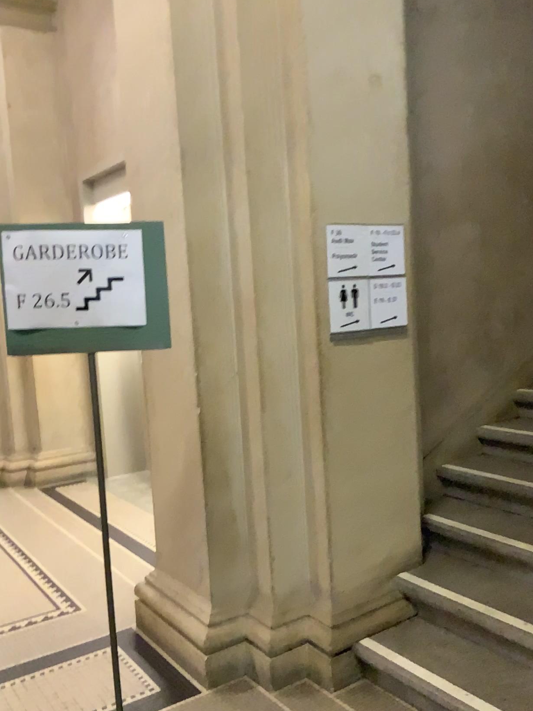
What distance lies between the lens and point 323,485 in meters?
2.81

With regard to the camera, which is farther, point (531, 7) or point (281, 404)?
point (531, 7)

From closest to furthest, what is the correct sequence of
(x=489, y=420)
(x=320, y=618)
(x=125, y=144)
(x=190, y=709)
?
(x=190, y=709), (x=320, y=618), (x=125, y=144), (x=489, y=420)

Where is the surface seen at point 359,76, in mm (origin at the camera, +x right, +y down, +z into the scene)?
(365, -1104, 2772)

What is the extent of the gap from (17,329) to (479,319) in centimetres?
251

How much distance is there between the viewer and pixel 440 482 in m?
3.49

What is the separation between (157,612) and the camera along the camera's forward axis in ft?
10.3

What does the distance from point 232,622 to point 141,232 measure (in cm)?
169

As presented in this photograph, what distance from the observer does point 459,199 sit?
11.9 ft

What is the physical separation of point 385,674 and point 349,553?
469 millimetres

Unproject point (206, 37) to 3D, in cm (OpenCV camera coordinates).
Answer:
(-24, -125, 276)

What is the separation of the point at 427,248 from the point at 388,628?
1.81 m

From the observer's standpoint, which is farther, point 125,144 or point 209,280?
point 125,144

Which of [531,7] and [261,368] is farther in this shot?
[531,7]

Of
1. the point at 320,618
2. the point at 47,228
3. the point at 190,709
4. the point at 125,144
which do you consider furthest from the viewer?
the point at 125,144

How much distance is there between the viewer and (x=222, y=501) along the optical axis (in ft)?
9.57

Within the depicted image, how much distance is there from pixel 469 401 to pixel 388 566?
1.18 metres

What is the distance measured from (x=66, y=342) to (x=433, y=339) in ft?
6.60

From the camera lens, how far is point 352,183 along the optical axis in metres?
2.78

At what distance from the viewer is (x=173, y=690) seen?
2761mm

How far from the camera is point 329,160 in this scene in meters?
2.72

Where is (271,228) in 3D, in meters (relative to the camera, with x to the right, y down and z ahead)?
(0.02, -0.49, 2.73)

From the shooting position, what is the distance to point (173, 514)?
2.98 m
